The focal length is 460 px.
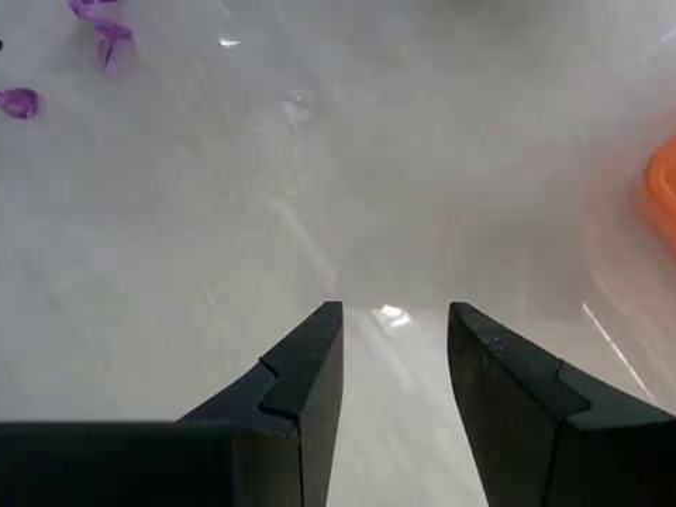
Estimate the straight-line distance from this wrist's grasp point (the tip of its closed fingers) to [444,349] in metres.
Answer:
0.10

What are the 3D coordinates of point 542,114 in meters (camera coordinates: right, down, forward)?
(0.083, -0.056, 0.182)

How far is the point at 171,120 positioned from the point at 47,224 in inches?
3.44

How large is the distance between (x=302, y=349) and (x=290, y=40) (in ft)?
0.55

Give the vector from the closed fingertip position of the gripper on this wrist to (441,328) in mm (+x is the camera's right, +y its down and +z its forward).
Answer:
(28, 14, 89)

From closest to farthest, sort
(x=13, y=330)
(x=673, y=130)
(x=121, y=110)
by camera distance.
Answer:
(x=673, y=130) → (x=121, y=110) → (x=13, y=330)

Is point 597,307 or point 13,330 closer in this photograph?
point 597,307

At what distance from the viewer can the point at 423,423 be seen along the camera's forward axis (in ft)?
0.66

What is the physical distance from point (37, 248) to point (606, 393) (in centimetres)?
26.6

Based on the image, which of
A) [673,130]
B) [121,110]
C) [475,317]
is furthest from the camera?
[121,110]

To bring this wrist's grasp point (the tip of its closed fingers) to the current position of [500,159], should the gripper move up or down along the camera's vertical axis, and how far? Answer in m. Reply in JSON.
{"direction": "up", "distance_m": 0.057}

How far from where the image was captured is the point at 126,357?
0.775 feet

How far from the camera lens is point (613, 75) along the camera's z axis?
0.17m

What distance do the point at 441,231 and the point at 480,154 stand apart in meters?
0.04

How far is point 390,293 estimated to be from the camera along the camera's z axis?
0.662ft

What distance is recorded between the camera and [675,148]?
4.80 inches

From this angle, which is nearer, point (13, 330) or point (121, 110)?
point (121, 110)

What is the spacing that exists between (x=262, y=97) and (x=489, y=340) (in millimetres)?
165

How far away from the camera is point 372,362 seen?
0.21m

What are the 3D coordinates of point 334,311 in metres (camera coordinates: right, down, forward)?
(-0.001, 0.013, 0.100)

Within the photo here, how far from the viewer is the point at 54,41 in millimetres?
234

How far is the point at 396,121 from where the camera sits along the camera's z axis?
19.6cm

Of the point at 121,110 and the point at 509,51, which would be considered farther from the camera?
the point at 121,110

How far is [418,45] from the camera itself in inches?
7.54

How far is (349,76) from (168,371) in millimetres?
164

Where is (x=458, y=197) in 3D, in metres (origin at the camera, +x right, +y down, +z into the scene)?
(0.051, -0.023, 0.192)

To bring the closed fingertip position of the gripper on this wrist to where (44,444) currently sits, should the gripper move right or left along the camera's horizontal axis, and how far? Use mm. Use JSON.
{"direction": "left", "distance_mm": 38}
